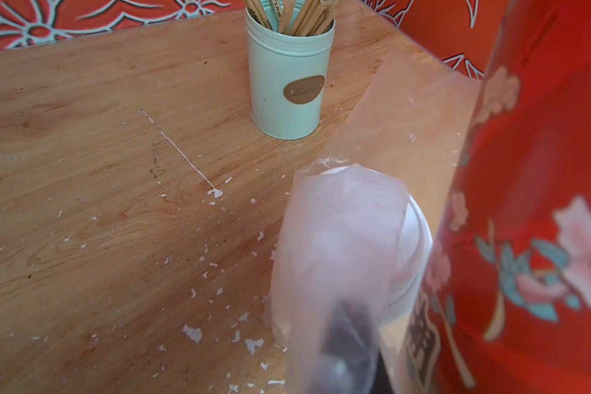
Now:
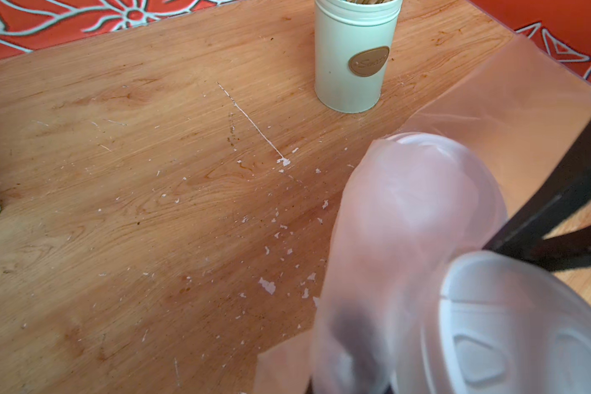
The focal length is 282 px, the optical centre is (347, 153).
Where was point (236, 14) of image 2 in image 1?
[166, 36]
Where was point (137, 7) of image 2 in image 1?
[42, 23]
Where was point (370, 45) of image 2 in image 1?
[304, 74]
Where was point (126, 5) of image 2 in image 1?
[28, 20]
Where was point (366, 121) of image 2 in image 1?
[305, 147]
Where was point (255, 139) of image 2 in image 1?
[183, 169]
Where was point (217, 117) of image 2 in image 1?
[138, 147]
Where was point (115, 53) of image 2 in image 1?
[10, 74]
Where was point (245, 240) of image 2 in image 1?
[167, 283]
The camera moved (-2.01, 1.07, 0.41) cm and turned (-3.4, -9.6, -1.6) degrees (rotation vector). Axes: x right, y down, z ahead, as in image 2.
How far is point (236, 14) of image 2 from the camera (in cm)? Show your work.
Match in image 1: (166, 36)
Lens distortion: small, but non-square pixels can throw off triangulation
Depth: about 53.1 cm
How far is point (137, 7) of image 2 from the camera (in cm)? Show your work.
Match in image 1: (42, 23)
Lens distortion: small, but non-square pixels can throw off triangulation
Depth: about 47.1 cm
